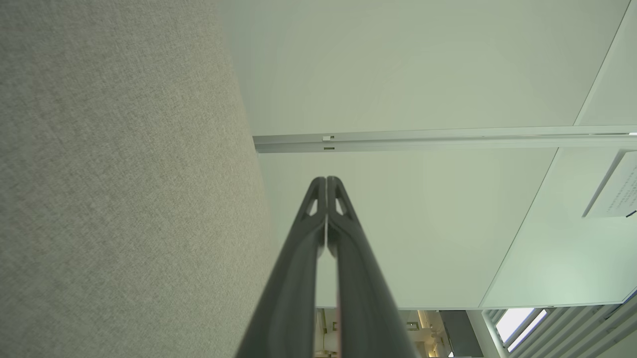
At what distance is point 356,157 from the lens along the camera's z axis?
0.715m

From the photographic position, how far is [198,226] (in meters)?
0.241

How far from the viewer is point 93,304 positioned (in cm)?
13.6

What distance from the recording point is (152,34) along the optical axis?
185mm

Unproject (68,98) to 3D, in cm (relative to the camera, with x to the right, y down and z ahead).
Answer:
(-13.4, -4.0, 12.3)

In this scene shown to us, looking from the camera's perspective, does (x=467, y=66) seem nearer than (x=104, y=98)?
No

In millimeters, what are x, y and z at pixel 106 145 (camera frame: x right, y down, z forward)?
(-132, -16, 146)

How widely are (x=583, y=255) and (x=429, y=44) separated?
101.5 cm

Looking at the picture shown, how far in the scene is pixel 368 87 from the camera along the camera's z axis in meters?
0.601

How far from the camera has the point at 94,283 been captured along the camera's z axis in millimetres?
137

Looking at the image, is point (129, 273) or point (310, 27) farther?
point (310, 27)

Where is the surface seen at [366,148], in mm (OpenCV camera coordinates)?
(135, -68, 694)

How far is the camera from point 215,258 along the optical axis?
0.887 ft

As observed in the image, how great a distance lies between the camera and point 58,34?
0.386ft

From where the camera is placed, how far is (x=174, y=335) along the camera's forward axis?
0.202 metres

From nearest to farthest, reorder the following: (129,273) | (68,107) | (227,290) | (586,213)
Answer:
(68,107) → (129,273) → (227,290) → (586,213)

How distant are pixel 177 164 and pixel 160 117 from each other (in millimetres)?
42

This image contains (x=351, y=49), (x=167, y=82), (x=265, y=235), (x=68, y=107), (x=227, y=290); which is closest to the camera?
(x=68, y=107)

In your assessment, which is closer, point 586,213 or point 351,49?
point 351,49

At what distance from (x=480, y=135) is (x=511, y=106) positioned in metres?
0.094

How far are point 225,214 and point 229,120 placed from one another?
122 millimetres

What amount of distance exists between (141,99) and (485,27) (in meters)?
0.632

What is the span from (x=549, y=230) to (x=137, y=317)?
1.117m
